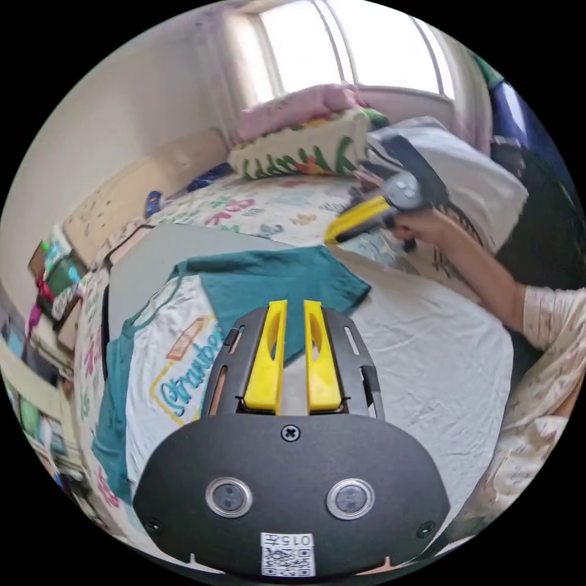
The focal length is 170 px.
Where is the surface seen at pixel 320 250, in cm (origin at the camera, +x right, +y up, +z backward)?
(5.7, 11.8, -40.1)

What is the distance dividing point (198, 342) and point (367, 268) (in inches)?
15.36

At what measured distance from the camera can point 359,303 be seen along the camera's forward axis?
0.998 ft

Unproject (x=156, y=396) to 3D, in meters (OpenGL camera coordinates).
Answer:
(-0.285, -0.196, -0.243)

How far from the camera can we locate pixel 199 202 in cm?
108.5

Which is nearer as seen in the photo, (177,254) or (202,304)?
(202,304)

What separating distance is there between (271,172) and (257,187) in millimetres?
222

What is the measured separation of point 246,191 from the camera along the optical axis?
946mm

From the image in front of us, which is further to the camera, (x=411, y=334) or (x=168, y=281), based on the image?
(x=168, y=281)

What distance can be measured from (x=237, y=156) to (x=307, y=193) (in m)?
0.98

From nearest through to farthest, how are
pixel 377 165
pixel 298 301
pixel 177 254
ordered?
pixel 298 301 → pixel 377 165 → pixel 177 254

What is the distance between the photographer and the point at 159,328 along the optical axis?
1.141 feet

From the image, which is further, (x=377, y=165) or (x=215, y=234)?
(x=215, y=234)

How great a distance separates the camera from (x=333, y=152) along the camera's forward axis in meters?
0.70

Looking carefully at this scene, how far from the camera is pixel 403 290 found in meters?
0.31

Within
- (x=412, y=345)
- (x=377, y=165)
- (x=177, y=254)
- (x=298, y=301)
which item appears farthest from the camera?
(x=177, y=254)

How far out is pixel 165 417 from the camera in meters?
0.22

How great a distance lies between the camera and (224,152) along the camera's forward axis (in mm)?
1839

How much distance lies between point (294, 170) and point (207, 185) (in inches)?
49.28

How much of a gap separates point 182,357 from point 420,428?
433 millimetres

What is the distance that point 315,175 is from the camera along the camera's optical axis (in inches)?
37.06

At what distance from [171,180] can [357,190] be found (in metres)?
2.38

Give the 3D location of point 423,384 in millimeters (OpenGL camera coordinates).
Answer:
(192, -129, -199)
